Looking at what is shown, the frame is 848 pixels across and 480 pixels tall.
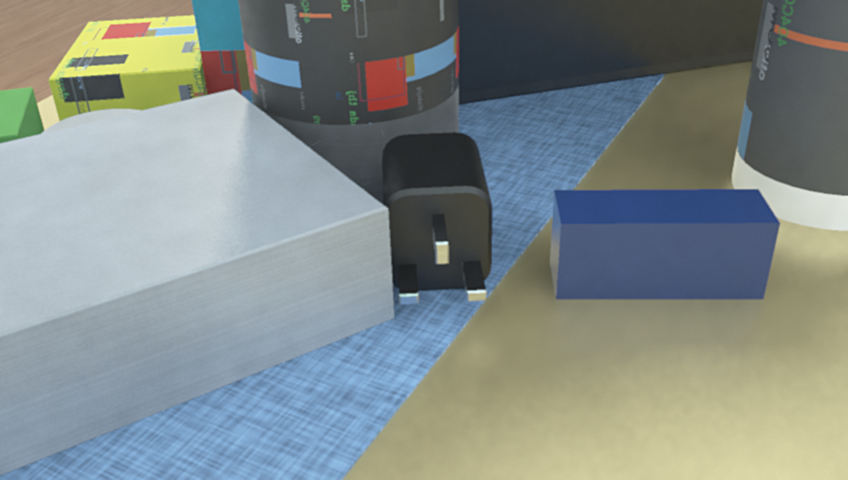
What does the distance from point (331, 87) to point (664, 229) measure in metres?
0.13

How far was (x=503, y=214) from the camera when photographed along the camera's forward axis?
34.2cm

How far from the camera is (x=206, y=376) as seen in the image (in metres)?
0.25

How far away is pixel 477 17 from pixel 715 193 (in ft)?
0.52

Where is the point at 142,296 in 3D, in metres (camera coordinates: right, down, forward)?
(-0.076, 0.015, 0.227)

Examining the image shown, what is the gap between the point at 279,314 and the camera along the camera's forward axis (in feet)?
0.84

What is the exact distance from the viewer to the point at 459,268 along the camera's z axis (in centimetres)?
29.1

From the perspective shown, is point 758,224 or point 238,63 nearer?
point 758,224

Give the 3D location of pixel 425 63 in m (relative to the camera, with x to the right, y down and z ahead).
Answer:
(0.001, -0.068, 0.324)

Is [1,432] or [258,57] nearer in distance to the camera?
[1,432]

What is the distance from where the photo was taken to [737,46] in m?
0.47

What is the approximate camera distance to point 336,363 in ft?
0.87

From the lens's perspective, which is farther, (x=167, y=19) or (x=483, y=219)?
(x=167, y=19)

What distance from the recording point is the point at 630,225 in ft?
0.91

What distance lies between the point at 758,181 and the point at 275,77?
0.641 ft

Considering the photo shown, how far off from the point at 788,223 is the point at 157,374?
242 mm

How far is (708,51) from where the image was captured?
46.9 centimetres

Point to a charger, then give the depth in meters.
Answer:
[437,203], 0.278 meters
